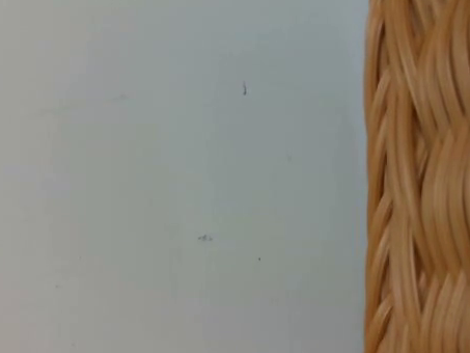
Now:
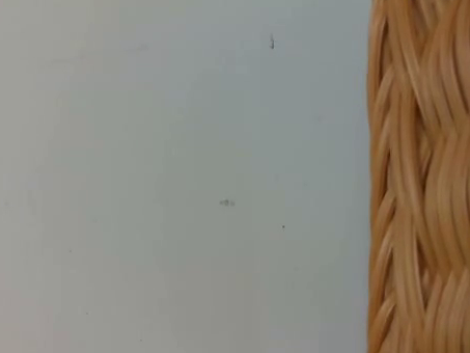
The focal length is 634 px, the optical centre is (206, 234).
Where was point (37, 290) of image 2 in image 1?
[27, 324]
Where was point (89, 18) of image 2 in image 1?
[75, 68]
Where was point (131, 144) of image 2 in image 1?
[115, 185]
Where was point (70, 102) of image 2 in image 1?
[57, 146]
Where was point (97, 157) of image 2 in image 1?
[83, 197]
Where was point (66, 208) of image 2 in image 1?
[55, 245]
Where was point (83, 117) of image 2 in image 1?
[70, 160]
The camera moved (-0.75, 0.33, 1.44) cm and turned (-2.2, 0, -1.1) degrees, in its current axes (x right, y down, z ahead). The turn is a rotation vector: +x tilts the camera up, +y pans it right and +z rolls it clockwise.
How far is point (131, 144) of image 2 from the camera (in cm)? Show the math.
In image 1: (115, 185)
Lens distortion: small
Without the rotation = (115, 185) rotated by (2.2, 0, 1.1) degrees = (116, 159)
Parallax in x = 116 - 131 = -15 px
Pixels from centre = 116 - 206 = -90 px
Depth = (focal length * move right - pixels from centre * move ahead) / parallax = (634 * (-0.75) - (-90) * 1.44) / (-15) = (-475.5 - (-129.6)) / (-15) = -345.9 / (-15) = 23.1 cm
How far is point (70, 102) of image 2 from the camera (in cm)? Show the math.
In image 1: (57, 146)
Lens distortion: small
Without the rotation = (57, 146) rotated by (2.2, 0, 1.1) degrees = (58, 118)
Parallax in y = 118 - 102 = 16 px
Pixels from centre = 118 - 234 = -116 px
Depth = (focal length * move down - pixels from centre * move ahead) / parallax = (634 * 0.33 - (-116) * 1.44) / 16 = (209.22 - (-167.04)) / 16 = 376.26 / 16 = 23.5 cm
